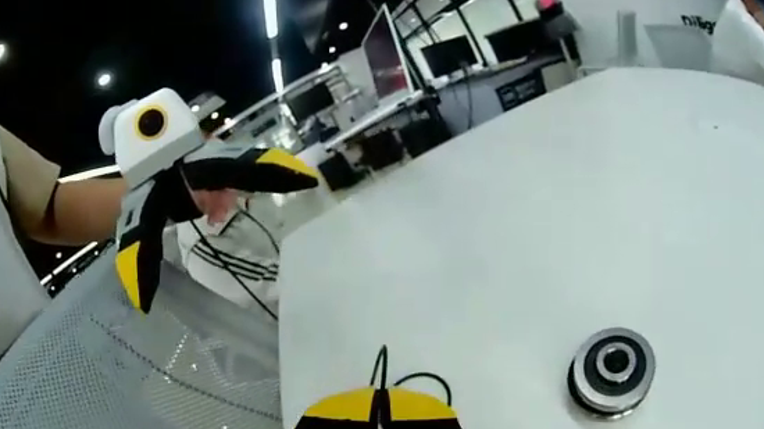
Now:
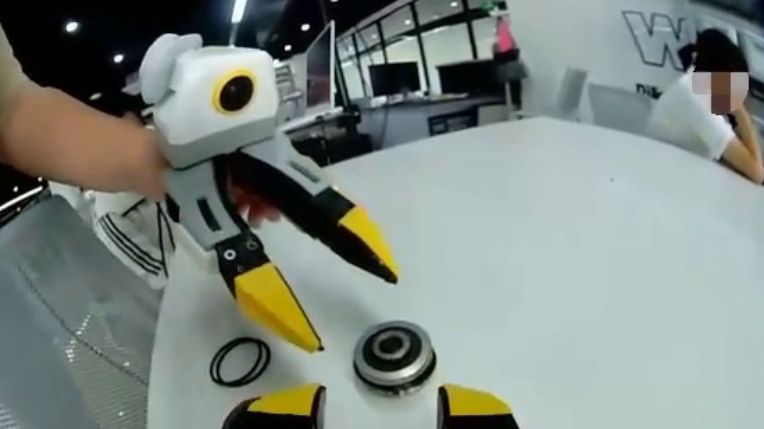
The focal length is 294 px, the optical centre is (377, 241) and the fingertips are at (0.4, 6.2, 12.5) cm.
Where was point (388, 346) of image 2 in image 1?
[613, 362]
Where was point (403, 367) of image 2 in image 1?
[627, 390]
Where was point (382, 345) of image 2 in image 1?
[607, 359]
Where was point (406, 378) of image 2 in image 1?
[628, 404]
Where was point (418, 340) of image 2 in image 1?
[643, 357]
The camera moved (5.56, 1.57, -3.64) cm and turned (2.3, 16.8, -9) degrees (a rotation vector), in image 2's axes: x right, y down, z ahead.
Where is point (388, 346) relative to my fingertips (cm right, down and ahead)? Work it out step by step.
Match in image 1: (613, 362)
Lens distortion: too large to triangulate
Depth by eye ≈ 14.8 cm
Right of the camera ≈ 0.6 cm
Down from the camera ≈ 5.5 cm
Offset = (right, down, depth) − fingertips = (0.6, 5.5, 14.8) − (0.4, 6.2, 12.5) = (0.2, -0.7, 2.3) cm
Would closing now pinch that exact spot? no
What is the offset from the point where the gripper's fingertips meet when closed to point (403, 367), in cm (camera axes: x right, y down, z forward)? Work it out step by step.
Match in image 1: (627, 390)
Lens distortion: too large to triangulate
Depth by eye ≈ 13.6 cm
Right of the camera ≈ 1.3 cm
Down from the camera ≈ 6.2 cm
Offset = (right, down, depth) − fingertips = (1.3, 6.2, 13.6) − (0.4, 6.2, 12.5) = (0.9, 0.0, 1.1) cm
Would closing now pinch that exact spot? maybe
